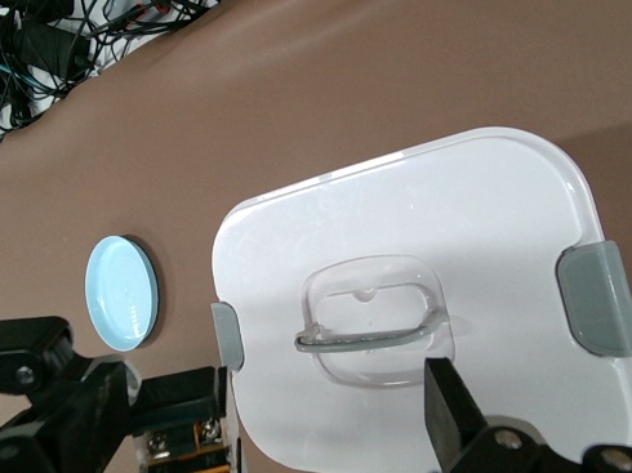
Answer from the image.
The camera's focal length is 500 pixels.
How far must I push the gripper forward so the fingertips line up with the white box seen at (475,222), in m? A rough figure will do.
about 0.17 metres
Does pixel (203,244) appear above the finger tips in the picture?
yep
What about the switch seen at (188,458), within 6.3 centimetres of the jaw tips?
yep
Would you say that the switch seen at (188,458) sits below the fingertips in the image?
yep
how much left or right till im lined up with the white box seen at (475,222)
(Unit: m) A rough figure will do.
right by 0.12 metres
